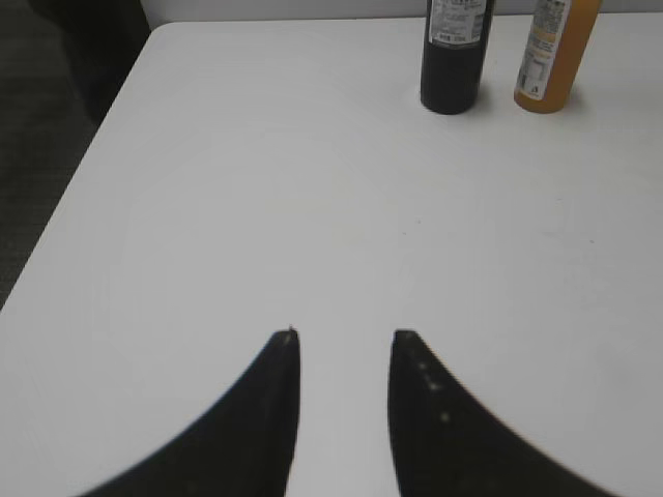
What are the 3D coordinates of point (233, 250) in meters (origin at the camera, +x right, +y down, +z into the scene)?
(-0.085, 0.013, 0.426)

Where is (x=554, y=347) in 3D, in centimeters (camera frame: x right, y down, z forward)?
(15.2, 7.8, 35.3)

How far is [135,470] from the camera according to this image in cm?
6.6

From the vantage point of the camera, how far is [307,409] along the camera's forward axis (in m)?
0.333

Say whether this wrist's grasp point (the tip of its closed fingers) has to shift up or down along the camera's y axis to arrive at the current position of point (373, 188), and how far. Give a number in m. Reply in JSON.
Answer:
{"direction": "up", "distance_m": 0.074}

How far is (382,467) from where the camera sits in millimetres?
308

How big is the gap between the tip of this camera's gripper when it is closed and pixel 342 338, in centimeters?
25.0

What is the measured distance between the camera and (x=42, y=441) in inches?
12.95

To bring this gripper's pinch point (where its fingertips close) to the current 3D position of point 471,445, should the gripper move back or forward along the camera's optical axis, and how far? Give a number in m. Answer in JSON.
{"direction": "back", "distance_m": 0.047}

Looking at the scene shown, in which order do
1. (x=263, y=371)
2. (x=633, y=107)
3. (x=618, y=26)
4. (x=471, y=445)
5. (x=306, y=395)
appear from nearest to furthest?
(x=471, y=445) → (x=263, y=371) → (x=306, y=395) → (x=633, y=107) → (x=618, y=26)

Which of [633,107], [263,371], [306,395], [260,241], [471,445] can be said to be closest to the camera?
[471,445]

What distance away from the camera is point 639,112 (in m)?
0.519

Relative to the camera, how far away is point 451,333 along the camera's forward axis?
36.4 centimetres

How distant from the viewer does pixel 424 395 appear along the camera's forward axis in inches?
3.48

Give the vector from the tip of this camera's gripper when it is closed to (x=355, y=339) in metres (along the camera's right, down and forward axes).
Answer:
(0.013, 0.043, 0.245)

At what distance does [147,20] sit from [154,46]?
0.226ft

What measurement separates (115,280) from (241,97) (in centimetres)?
25.8

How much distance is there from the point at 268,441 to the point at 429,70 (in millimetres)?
488

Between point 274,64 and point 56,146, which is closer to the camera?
point 274,64

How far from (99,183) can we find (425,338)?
0.338m

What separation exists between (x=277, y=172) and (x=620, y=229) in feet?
0.989

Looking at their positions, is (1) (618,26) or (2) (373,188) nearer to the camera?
(2) (373,188)

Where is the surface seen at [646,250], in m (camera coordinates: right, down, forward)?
(0.246, 0.013, 0.404)

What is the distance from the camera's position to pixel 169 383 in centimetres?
35.1

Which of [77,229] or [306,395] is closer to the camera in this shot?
[306,395]

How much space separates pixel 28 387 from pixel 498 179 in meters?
0.409

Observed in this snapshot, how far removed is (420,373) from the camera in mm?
96
